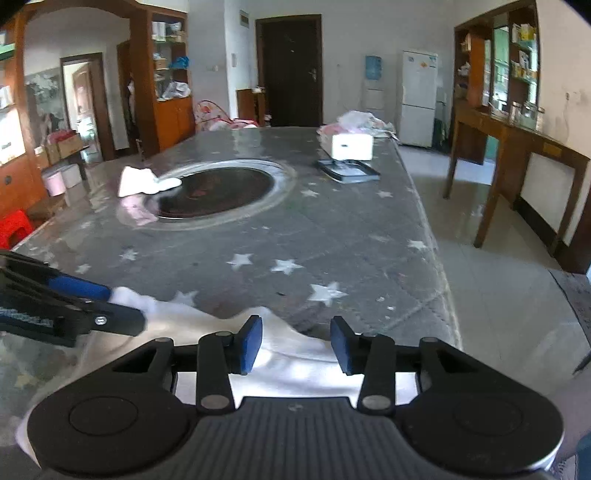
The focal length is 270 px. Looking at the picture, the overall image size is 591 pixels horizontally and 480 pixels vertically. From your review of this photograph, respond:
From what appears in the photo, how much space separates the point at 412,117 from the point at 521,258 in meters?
2.67

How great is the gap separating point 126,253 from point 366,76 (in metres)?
4.24

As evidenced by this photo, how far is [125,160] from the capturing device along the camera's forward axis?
11.452ft

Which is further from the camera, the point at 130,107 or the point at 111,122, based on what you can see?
the point at 111,122

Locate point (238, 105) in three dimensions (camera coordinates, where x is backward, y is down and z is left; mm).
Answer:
(-3424, -2135, 809)

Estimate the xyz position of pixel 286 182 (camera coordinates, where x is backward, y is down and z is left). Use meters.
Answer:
(-0.439, -0.119, 0.013)

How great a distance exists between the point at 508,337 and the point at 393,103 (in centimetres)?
364.8

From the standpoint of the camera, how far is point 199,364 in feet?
0.23

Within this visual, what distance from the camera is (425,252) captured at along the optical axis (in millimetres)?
269

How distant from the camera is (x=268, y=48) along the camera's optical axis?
3453 mm

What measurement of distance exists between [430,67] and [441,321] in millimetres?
3957

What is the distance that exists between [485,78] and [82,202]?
423.3 centimetres

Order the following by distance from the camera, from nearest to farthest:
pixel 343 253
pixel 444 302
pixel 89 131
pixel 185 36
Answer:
pixel 444 302 < pixel 343 253 < pixel 185 36 < pixel 89 131

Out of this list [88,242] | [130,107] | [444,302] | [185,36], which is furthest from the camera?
[130,107]

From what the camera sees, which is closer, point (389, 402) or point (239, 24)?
point (389, 402)

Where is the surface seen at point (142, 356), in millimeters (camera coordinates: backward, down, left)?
(-75, 33, 50)

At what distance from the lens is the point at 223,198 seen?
40.5cm

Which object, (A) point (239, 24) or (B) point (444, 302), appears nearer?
(B) point (444, 302)

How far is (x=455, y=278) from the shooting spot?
123.4cm

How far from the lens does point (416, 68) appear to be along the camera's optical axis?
108.64 inches

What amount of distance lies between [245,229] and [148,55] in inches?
133.05

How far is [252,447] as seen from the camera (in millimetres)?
42

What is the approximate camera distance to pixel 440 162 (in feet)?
9.45
